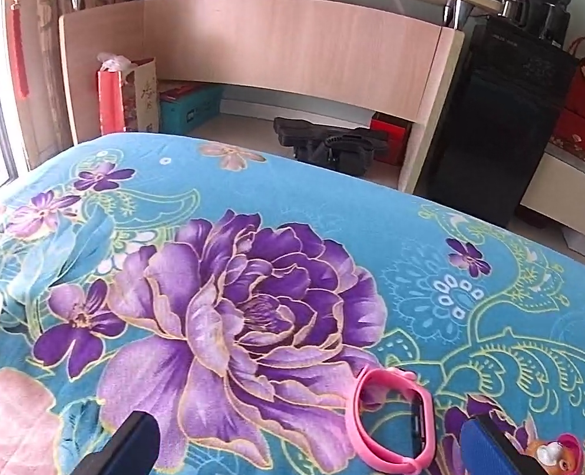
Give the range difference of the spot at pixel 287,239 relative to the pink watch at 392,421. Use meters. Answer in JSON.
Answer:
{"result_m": 0.111}
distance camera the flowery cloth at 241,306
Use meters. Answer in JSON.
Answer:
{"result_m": 0.232}
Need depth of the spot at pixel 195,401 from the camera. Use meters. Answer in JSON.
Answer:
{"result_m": 0.175}
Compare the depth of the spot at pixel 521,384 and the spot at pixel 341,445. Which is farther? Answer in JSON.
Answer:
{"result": "spot at pixel 521,384"}
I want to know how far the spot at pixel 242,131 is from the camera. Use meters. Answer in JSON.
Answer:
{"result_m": 1.501}
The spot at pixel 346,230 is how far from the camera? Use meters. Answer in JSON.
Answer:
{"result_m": 0.304}
